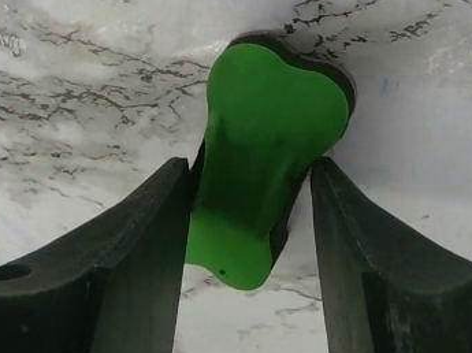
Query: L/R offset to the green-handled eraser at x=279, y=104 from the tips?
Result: Right 0.008 metres.
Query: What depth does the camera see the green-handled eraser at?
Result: 0.133 metres.
